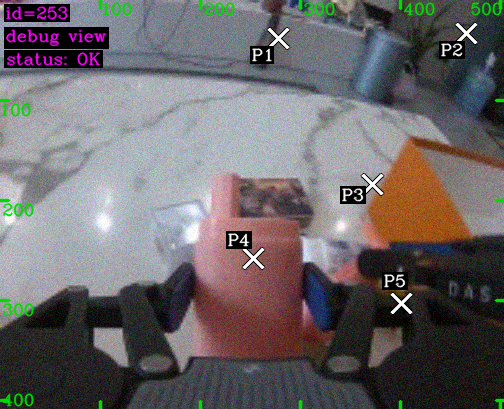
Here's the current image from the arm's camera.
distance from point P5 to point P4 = 6.0 centimetres
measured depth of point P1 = 157.7 centimetres
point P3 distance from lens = 43.1 centimetres
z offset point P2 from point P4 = 173.6 centimetres
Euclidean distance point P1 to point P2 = 165.6 centimetres
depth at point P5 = 9.0 centimetres
